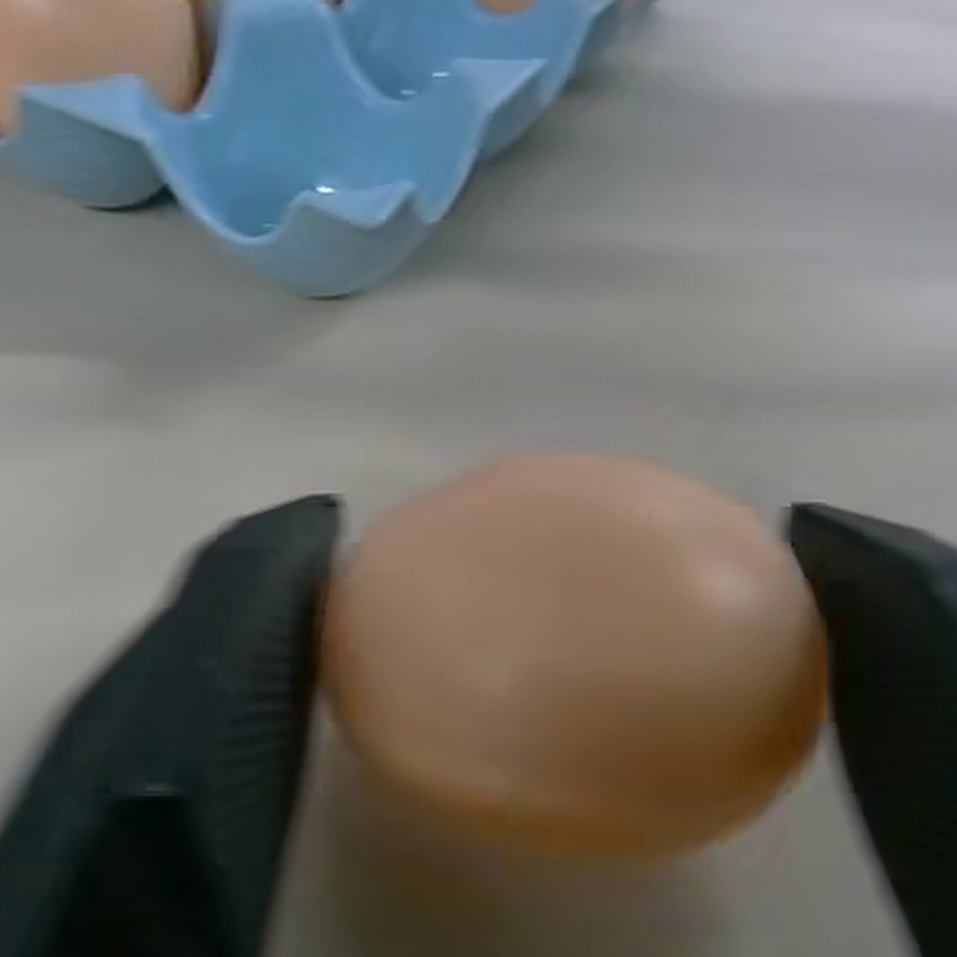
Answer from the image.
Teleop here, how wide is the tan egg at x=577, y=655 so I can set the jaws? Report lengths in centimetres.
4.9 cm
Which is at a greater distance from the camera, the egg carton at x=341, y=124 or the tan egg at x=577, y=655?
the egg carton
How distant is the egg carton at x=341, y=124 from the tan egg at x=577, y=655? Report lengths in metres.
0.109 m
